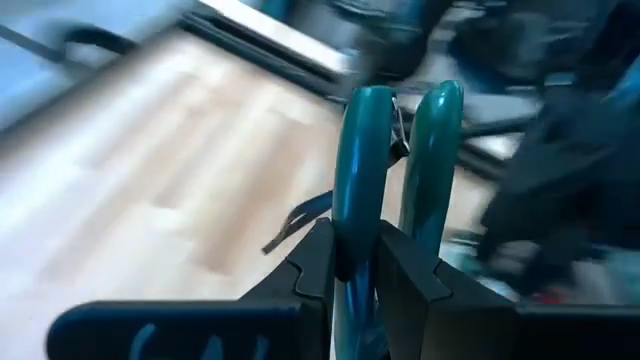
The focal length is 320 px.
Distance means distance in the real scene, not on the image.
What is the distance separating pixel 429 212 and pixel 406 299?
0.046 meters

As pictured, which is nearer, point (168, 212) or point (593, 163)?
point (593, 163)

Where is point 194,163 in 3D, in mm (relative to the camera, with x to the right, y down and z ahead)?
(-170, -26, 431)

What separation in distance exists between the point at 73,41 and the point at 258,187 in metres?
0.341

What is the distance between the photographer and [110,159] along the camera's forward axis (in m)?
0.390

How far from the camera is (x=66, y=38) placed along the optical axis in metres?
0.457

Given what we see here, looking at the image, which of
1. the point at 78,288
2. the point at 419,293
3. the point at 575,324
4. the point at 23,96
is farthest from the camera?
the point at 23,96

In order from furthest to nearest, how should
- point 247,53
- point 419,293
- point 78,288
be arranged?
point 247,53, point 78,288, point 419,293

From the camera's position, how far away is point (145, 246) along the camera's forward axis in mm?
345

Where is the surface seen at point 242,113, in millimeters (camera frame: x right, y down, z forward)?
(-128, -112, 522)

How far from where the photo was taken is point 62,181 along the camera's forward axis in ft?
1.160

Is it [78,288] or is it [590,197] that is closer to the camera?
[590,197]

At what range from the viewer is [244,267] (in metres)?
0.371

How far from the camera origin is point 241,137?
489mm

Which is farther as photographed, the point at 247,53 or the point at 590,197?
the point at 247,53

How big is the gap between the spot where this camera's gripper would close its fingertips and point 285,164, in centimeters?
38.8

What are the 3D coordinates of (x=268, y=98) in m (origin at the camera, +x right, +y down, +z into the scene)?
(-0.094, -0.148, 0.568)

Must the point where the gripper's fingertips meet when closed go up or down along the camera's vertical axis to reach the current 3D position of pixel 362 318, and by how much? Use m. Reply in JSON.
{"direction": "down", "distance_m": 0.021}

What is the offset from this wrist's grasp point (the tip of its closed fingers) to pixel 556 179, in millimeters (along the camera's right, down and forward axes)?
(106, -21, 49)

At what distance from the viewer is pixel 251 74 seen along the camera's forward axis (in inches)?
23.36

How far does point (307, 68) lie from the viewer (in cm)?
67.5

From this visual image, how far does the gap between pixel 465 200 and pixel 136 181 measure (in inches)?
20.84

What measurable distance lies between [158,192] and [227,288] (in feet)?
0.473

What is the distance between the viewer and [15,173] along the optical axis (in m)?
0.341

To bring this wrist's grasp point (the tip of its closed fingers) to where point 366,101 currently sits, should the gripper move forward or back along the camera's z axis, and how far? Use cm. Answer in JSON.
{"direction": "back", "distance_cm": 1.8}

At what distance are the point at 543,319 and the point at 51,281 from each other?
0.387m

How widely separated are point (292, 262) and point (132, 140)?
0.423 meters
